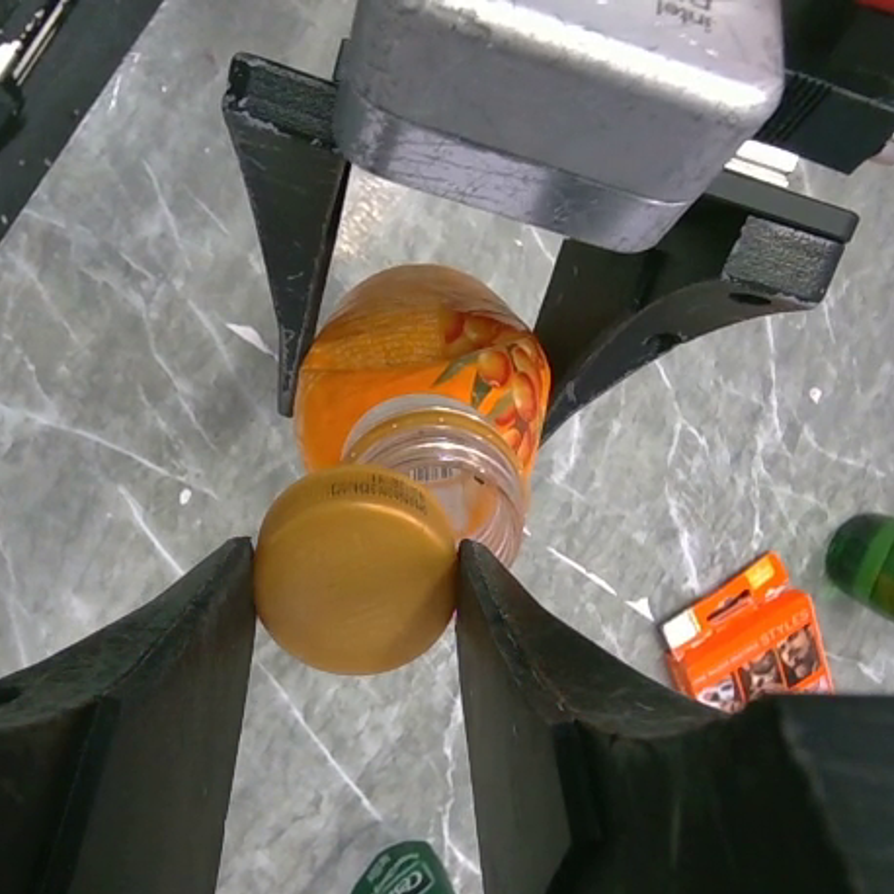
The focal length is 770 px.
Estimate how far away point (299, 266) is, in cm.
17.4
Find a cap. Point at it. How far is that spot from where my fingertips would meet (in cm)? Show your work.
Where the fingertips would meet: pixel (354, 559), depth ≈ 14.9 cm
Cap: pixel (356, 561), depth ≈ 13.8 cm
Forward = object depth − fingertip depth = 13.8 − 14.9 = -1.1 cm
Right of the fingertips ≈ 0.1 cm
Down from the fingertips ≈ -0.1 cm
Distance = √(forward² + right² + down²) = √((-1.1)² + 0.1² + (-0.1)²) = 1.1 cm
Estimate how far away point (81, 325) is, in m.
0.360
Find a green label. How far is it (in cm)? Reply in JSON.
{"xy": [403, 887], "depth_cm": 41.3}
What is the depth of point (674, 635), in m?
0.491
